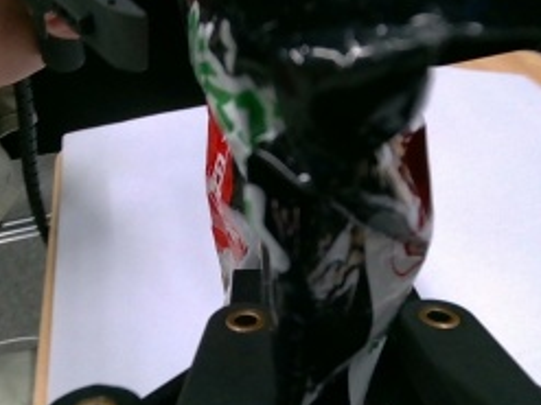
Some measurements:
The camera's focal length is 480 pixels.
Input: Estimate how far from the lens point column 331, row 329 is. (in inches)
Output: The depth is 2.6 inches.
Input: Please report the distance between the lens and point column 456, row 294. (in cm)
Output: Its depth is about 32.3 centimeters.
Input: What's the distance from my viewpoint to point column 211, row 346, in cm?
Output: Its depth is about 7.0 centimeters.
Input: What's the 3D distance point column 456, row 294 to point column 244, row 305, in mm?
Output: I'd say 279 millimeters.
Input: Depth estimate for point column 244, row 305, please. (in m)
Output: Around 0.081 meters.
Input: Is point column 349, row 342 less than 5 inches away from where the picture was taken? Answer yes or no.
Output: Yes
